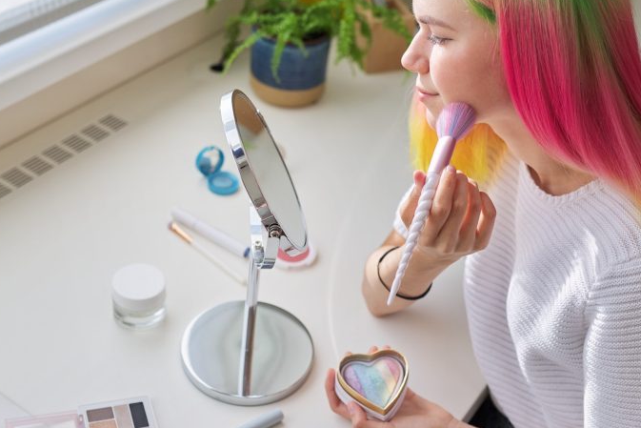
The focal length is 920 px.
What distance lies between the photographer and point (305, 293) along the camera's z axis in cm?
121

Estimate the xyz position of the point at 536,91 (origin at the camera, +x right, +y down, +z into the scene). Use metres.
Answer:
(0.21, -0.12, 0.86)

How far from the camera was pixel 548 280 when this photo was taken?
1.01 meters

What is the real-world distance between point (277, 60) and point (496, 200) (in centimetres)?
49

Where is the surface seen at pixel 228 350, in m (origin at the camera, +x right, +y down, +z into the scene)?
(-0.11, 0.16, 1.10)

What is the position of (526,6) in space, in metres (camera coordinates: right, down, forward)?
(0.19, -0.19, 0.83)

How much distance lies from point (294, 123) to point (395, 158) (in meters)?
0.19

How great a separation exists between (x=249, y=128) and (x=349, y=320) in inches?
14.2

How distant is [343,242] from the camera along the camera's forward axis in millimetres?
1291

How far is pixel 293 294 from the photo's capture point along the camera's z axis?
1203 millimetres

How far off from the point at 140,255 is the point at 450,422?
470 millimetres

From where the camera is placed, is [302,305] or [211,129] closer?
[302,305]

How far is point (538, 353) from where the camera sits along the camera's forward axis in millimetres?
1033

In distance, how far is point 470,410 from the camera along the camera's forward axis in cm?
109

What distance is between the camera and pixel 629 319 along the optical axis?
899mm

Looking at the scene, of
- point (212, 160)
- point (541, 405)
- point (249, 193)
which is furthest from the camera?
point (212, 160)

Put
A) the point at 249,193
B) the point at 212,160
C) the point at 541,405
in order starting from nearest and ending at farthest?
the point at 249,193
the point at 541,405
the point at 212,160

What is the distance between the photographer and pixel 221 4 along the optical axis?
171cm

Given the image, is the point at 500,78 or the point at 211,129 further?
the point at 211,129

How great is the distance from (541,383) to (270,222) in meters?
0.39

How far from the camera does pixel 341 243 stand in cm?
129

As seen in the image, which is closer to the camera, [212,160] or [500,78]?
[500,78]

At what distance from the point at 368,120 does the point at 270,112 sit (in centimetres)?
17
